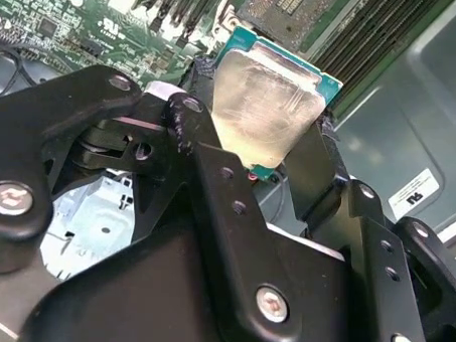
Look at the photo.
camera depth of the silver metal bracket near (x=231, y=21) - 27 cm
